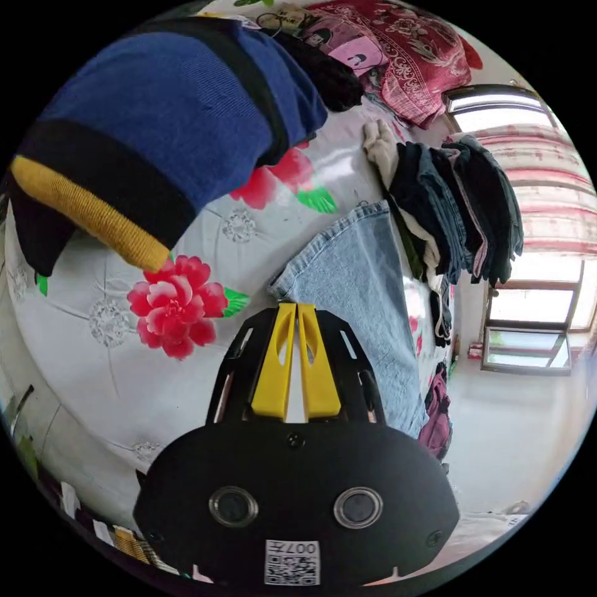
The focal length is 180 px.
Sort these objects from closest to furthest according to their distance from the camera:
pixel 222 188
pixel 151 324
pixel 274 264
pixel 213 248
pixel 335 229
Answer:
pixel 222 188 < pixel 151 324 < pixel 213 248 < pixel 274 264 < pixel 335 229

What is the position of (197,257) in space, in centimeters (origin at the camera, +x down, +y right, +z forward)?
(-3.5, -8.4, 13.1)

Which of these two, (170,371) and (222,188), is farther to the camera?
(170,371)

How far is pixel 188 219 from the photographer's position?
0.066m

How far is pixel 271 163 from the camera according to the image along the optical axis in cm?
14.8

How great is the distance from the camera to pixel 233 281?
0.495 feet

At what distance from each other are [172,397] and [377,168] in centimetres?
54.3

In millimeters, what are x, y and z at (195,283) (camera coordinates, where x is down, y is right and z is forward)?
(-12, -84, 131)

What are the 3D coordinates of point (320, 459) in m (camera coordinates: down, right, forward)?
(0.048, 0.006, 0.039)

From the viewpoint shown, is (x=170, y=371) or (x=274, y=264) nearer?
(x=170, y=371)

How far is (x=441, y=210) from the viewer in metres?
0.286

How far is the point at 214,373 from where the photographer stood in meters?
0.136

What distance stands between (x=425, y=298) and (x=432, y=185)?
403 mm

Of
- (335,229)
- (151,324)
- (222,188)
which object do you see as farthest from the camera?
(335,229)

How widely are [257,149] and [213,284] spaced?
108mm

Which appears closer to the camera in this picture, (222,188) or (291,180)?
(222,188)

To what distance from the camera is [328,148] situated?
0.231 m

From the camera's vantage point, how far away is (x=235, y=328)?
0.151 metres

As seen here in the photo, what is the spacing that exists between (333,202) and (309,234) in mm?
77

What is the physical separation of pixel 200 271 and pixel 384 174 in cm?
40.4

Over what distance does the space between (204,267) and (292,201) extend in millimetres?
124

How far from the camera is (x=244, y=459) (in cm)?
3.8

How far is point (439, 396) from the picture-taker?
2.571ft
